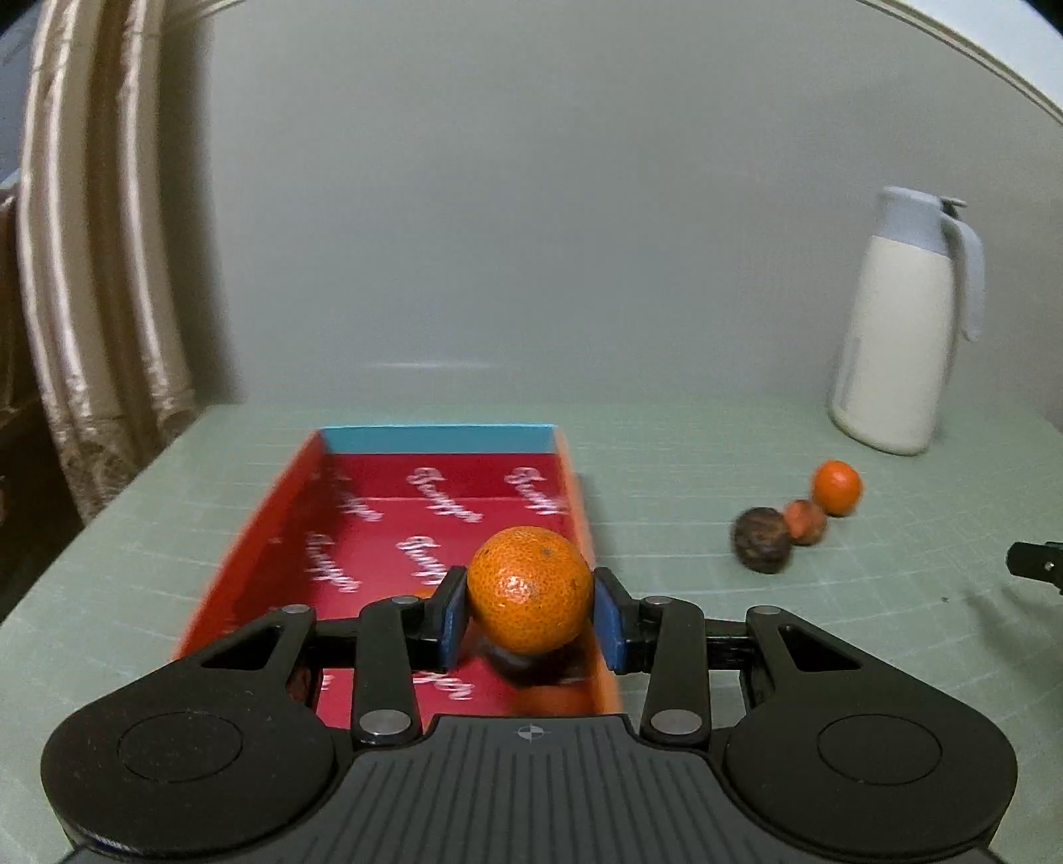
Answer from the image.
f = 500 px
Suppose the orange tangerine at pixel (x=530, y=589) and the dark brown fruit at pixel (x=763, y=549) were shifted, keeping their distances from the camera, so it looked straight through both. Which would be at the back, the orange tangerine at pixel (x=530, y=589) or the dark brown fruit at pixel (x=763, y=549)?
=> The dark brown fruit
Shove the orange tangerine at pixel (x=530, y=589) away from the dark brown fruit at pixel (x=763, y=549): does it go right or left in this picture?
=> Left
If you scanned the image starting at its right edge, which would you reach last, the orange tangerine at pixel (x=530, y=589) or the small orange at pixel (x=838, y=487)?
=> The orange tangerine
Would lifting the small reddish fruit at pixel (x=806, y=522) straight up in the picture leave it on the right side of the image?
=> Yes
